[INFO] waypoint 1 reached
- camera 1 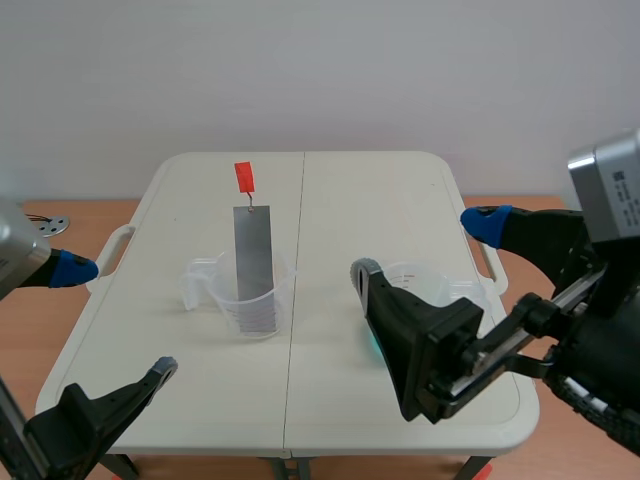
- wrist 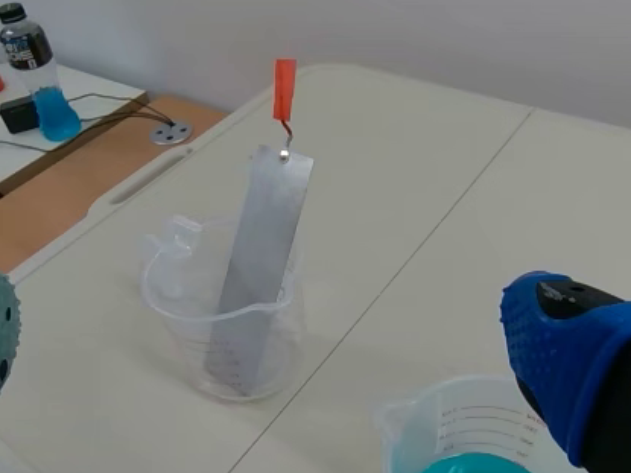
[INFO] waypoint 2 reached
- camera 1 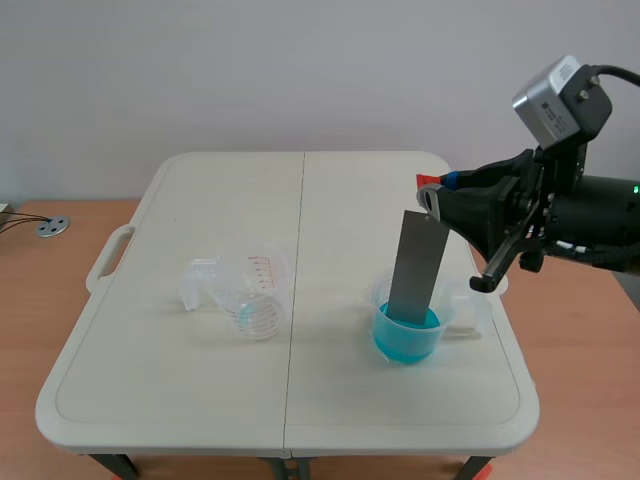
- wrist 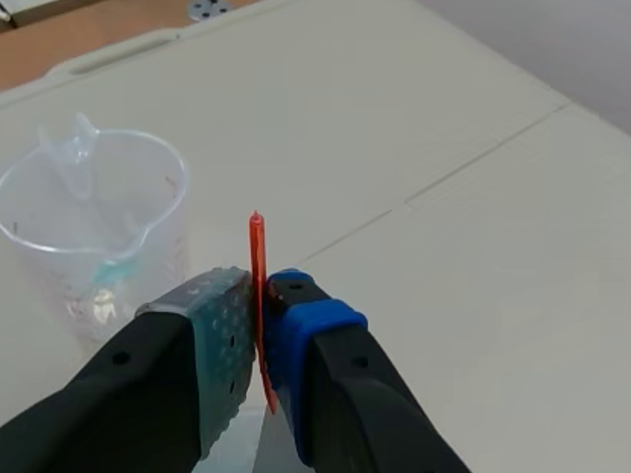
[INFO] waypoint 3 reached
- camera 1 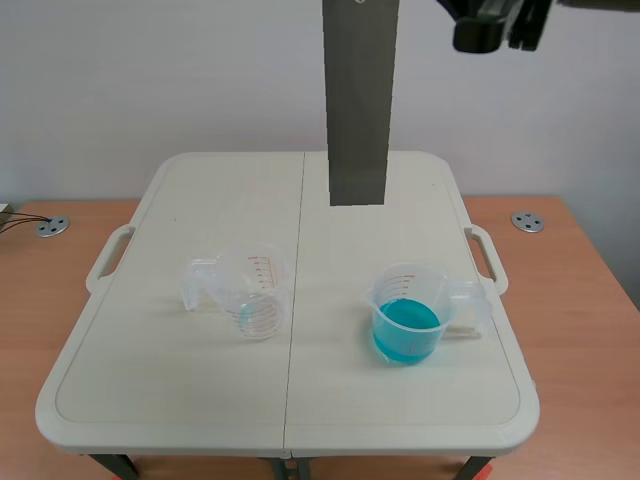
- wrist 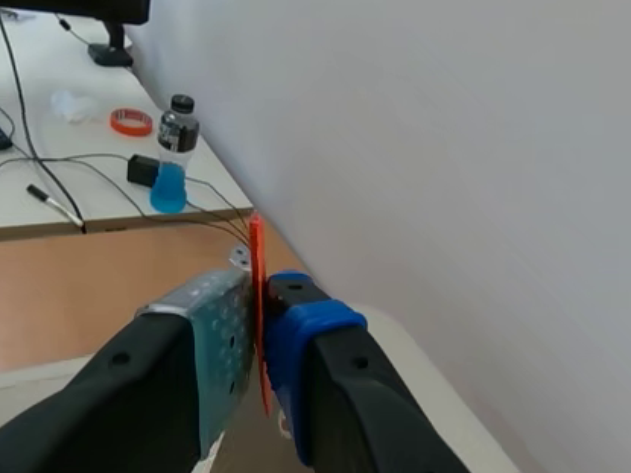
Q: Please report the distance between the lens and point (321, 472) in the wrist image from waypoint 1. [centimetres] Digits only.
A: 33.0
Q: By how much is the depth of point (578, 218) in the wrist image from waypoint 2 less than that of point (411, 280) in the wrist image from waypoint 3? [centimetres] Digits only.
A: 48.6
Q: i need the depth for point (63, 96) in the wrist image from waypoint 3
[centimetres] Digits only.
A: 134.8
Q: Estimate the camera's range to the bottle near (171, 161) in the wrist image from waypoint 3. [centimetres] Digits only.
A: 111.4
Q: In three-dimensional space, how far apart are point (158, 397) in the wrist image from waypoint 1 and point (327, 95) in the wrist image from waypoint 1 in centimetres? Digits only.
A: 39.0
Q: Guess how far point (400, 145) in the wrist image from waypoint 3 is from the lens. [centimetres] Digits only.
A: 89.6
